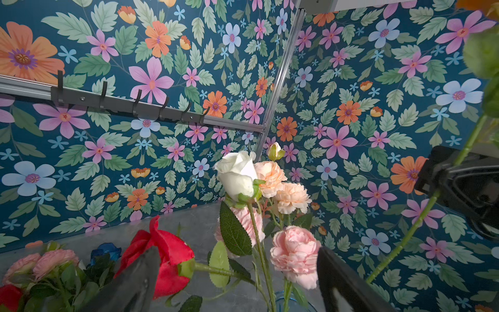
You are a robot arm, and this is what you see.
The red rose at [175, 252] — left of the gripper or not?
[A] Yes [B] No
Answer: A
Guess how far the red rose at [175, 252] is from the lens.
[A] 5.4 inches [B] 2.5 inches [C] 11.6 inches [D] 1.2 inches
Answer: A
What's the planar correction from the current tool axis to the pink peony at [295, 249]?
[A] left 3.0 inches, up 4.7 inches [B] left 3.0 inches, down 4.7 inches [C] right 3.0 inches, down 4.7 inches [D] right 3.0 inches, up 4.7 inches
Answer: C
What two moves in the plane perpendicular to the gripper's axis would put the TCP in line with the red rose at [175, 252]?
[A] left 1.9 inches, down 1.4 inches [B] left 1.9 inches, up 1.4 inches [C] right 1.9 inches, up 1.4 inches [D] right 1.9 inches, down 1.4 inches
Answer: A
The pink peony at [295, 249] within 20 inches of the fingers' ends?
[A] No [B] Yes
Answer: B
